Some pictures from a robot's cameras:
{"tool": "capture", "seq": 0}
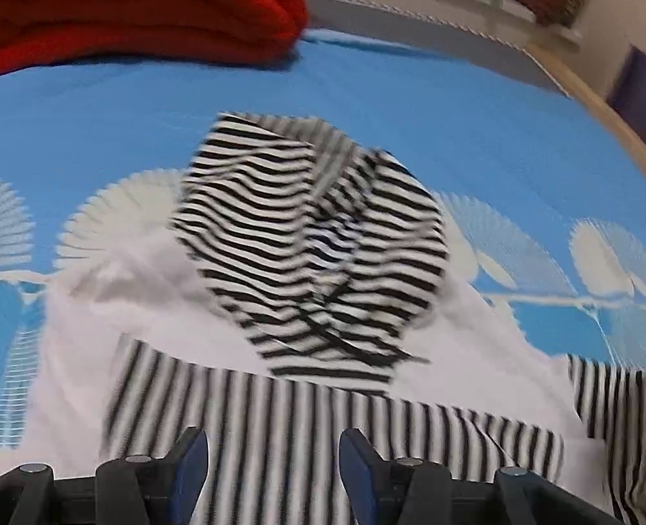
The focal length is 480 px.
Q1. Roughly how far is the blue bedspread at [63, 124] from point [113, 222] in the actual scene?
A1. Approximately 20.1 cm

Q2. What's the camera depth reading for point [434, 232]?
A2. Approximately 43.2 cm

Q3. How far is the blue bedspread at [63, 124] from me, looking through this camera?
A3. Approximately 52.2 cm

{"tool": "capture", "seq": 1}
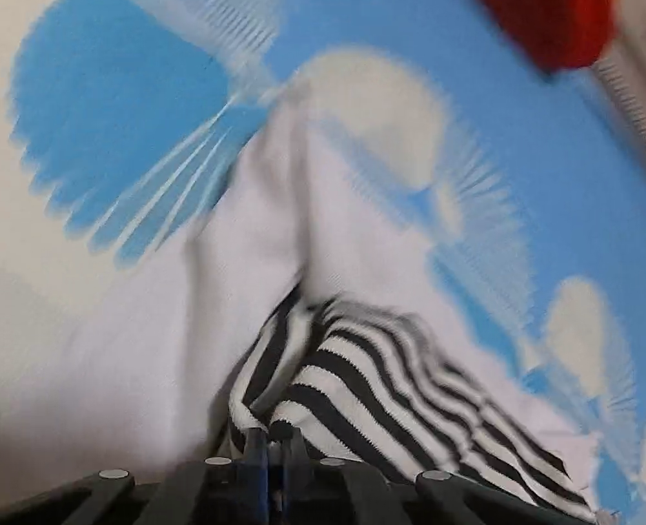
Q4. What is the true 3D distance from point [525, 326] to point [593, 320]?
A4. Approximately 15.3 cm

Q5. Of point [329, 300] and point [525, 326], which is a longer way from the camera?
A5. Point [525, 326]

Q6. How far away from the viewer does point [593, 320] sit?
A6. Approximately 45.8 cm

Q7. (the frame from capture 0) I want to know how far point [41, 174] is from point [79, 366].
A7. Approximately 26.4 cm

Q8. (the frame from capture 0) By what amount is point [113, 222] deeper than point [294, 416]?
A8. Approximately 10.9 cm

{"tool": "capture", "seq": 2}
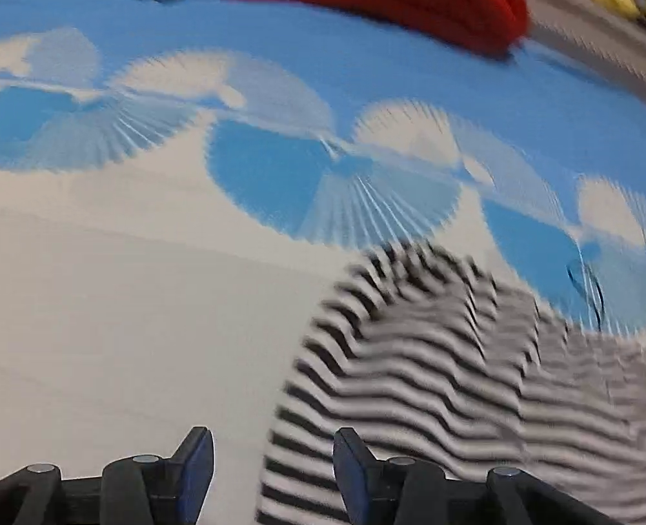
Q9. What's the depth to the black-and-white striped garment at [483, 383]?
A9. Approximately 33.8 cm

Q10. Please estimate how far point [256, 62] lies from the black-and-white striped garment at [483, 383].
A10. Approximately 50.0 cm

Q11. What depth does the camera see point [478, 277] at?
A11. Approximately 42.8 cm

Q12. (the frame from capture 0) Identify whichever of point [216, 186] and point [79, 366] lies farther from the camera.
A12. Point [216, 186]

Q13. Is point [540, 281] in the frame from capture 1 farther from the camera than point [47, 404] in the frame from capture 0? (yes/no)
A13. Yes

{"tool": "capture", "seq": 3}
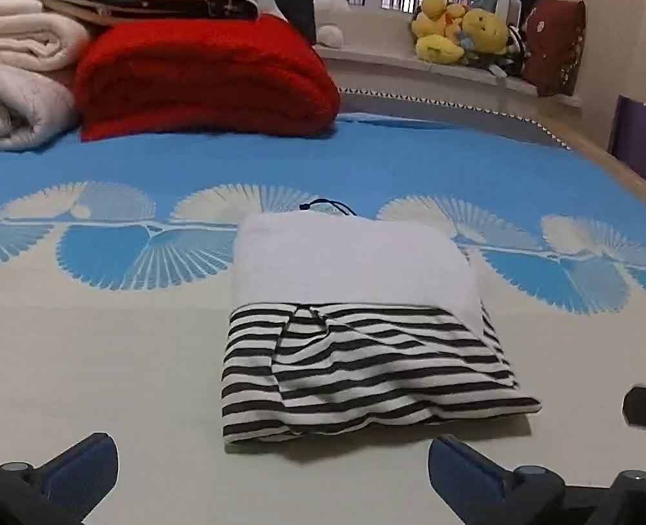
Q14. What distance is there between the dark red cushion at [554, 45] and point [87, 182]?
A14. Approximately 152.2 cm

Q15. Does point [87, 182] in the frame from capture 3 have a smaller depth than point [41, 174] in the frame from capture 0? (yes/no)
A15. No

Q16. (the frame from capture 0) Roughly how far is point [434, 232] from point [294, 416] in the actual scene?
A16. Approximately 21.1 cm

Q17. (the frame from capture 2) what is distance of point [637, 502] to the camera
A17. Approximately 27.6 cm

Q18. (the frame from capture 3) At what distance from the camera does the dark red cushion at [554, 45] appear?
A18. Approximately 142.5 cm

